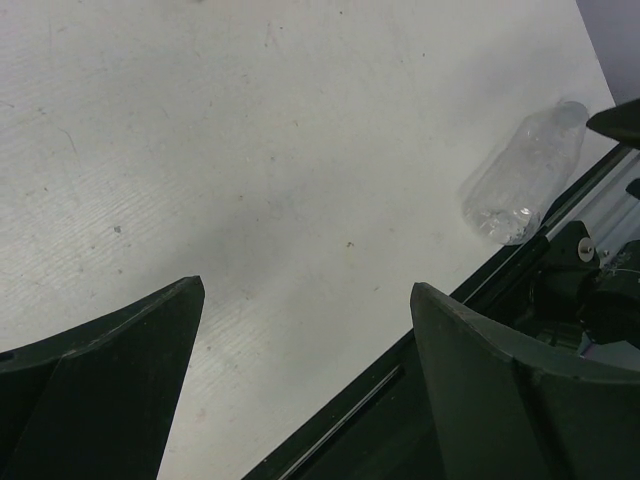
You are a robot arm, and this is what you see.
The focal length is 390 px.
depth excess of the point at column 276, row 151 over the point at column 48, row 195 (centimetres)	6.1
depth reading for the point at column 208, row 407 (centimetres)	31.0
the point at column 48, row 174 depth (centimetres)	26.8
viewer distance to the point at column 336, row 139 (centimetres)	34.9
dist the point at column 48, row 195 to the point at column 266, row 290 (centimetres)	17.1
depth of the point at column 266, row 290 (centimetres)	32.7
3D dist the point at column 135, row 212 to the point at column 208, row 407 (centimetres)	16.2
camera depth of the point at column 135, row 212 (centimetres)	28.9
